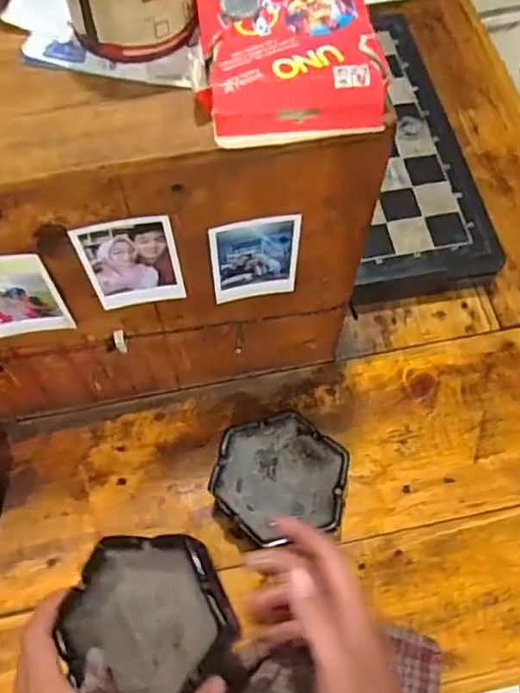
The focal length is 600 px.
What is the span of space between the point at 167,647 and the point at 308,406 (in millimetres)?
261

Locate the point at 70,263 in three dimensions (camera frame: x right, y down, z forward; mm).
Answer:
(-119, -52, 383)

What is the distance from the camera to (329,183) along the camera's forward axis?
1.214 ft

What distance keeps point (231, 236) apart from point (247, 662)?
1.073 ft

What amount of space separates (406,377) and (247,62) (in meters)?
0.36

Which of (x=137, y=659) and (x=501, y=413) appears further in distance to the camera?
(x=501, y=413)

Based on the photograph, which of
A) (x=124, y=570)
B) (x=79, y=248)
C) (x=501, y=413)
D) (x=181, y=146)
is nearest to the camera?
(x=181, y=146)

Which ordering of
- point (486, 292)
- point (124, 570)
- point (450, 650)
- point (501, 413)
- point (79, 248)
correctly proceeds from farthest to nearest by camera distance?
point (486, 292) → point (501, 413) → point (450, 650) → point (124, 570) → point (79, 248)

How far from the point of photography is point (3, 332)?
43.4 cm

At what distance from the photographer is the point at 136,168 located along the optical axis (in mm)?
329

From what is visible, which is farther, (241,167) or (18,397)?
(18,397)

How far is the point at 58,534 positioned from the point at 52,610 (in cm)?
15.1

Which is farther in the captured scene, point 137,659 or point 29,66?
point 137,659

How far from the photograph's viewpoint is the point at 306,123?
0.33m

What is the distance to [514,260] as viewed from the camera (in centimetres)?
66.5

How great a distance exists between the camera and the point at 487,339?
2.036 ft

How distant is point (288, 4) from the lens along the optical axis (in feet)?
1.12

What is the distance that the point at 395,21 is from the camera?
759 millimetres

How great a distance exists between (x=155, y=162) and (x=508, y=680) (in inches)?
19.01

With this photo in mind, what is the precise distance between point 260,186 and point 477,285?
0.37 metres

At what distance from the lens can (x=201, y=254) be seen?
1.328ft

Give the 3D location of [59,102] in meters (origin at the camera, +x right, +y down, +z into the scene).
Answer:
(-0.111, -0.134, 0.341)

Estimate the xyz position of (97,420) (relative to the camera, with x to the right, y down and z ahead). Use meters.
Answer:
(-0.156, 0.072, 0.574)
